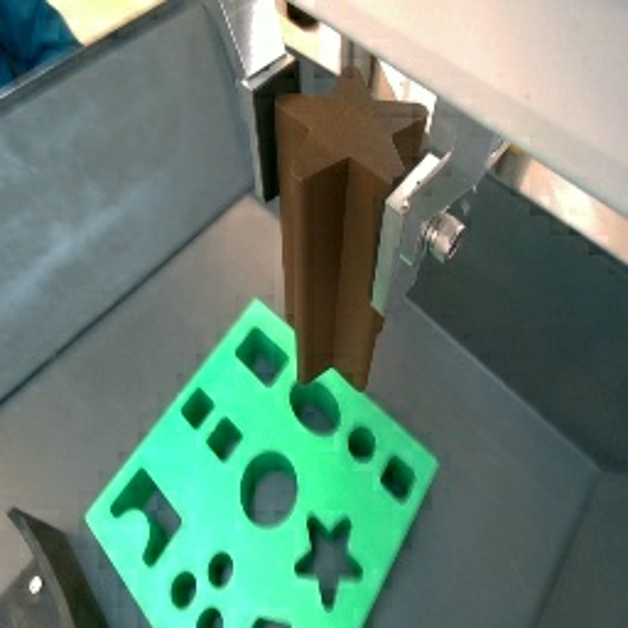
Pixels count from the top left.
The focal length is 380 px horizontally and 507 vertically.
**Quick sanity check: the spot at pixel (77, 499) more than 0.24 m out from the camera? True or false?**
true

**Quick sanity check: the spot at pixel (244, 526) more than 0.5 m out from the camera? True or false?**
false

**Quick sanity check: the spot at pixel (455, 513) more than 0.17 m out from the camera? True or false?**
true

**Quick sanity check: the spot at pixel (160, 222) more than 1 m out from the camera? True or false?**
false

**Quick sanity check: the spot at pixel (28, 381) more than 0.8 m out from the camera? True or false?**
false

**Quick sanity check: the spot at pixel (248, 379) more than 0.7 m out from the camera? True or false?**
false

